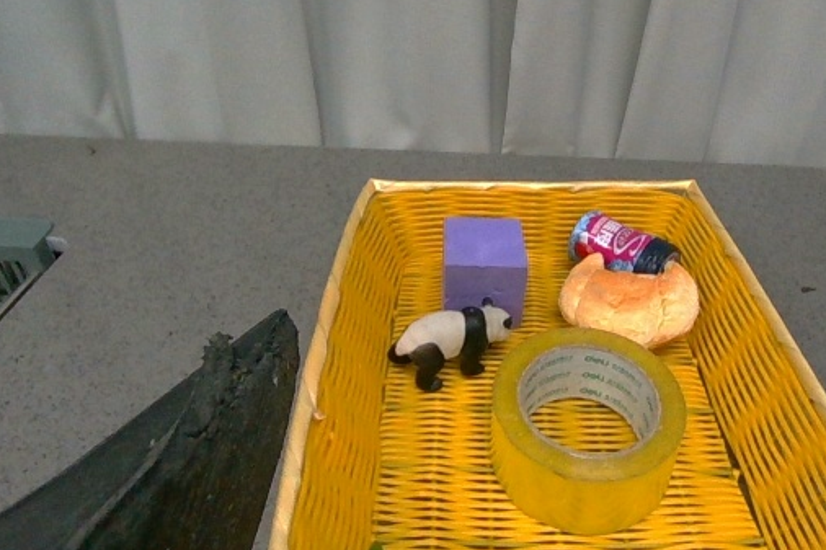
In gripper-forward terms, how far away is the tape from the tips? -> about 14.1 centimetres
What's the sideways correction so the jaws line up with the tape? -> right 3.2 centimetres
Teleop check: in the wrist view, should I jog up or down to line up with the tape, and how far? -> down 21.9 centimetres
